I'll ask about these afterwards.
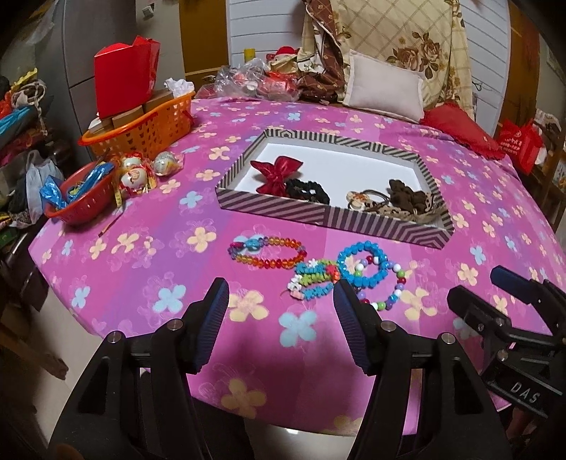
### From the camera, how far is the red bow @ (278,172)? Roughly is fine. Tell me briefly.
Looks like 33 centimetres.

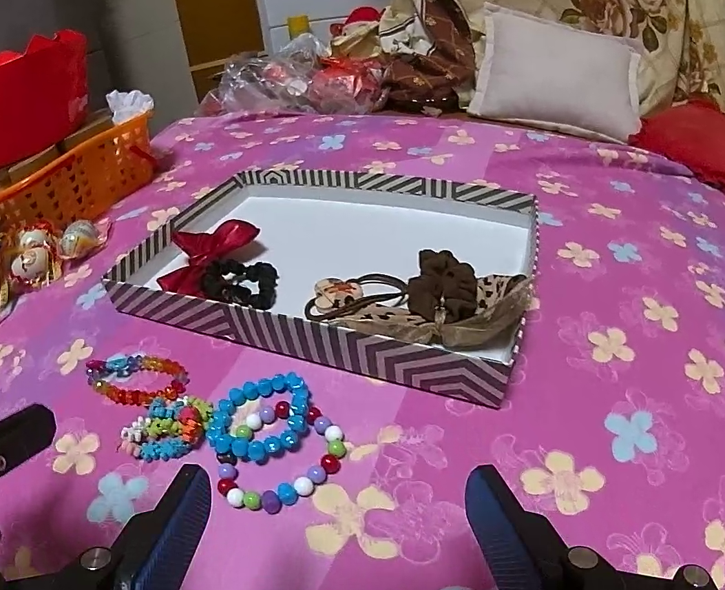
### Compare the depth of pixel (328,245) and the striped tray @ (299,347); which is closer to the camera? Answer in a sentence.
The striped tray @ (299,347) is in front.

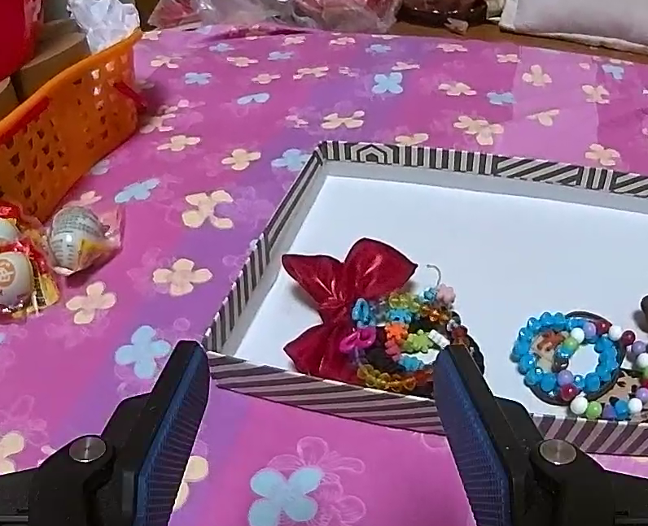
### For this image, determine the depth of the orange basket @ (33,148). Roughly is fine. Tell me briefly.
39 centimetres or so.

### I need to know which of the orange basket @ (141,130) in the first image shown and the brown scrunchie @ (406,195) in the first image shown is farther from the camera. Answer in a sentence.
It's the orange basket.

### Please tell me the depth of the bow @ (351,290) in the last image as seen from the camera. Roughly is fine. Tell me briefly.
Approximately 31 centimetres.

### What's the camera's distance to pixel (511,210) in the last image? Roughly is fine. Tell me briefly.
38 centimetres from the camera.

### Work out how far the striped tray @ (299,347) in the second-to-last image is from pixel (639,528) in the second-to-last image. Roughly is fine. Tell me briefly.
Roughly 23 centimetres in a straight line.

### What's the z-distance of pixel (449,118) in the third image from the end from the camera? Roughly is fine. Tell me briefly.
Depth: 65 centimetres.

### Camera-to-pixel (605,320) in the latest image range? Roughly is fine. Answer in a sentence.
The camera is 27 centimetres from pixel (605,320) in the latest image.

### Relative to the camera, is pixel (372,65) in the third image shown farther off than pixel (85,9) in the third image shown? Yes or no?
yes

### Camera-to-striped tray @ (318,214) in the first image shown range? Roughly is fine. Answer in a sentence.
The depth is 26 centimetres.

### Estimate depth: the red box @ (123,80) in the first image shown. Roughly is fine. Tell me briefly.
Roughly 28 centimetres.

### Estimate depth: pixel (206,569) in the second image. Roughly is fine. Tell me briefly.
Estimated at 16 centimetres.

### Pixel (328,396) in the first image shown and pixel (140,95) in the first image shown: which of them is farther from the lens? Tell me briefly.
Pixel (140,95) in the first image shown.

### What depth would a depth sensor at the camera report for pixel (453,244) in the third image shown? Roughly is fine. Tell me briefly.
Roughly 36 centimetres.

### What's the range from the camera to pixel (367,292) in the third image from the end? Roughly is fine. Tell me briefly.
About 21 centimetres from the camera.

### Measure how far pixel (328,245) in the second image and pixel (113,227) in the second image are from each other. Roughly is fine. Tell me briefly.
roughly 30 centimetres

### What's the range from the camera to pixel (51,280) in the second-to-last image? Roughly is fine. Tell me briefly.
Roughly 41 centimetres from the viewpoint.

